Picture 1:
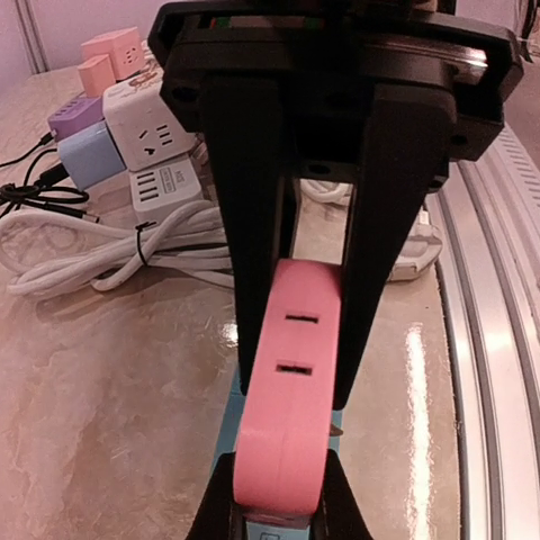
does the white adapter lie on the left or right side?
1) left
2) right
1) left
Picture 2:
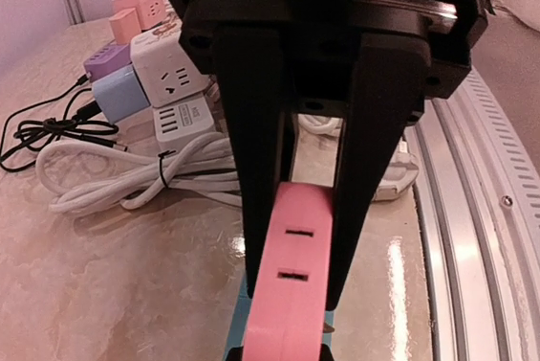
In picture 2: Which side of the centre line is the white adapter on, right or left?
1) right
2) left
2) left
